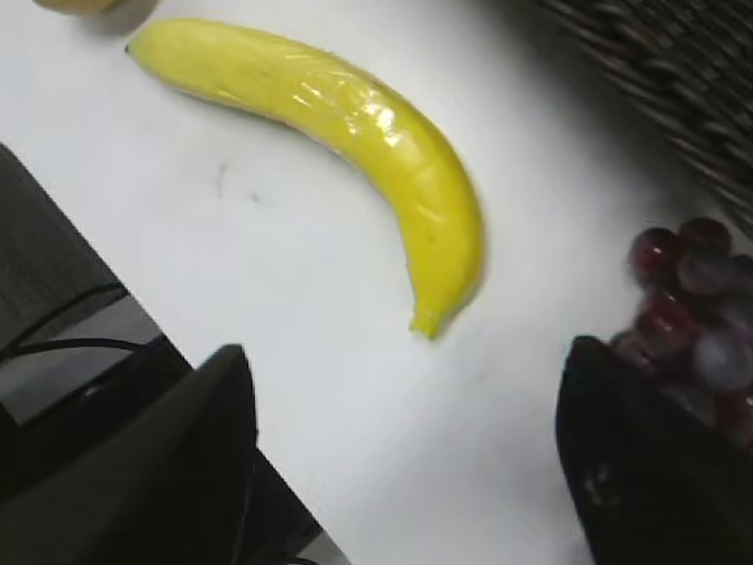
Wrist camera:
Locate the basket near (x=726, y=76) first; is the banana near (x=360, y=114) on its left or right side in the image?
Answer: left
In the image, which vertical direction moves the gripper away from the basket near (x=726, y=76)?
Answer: down
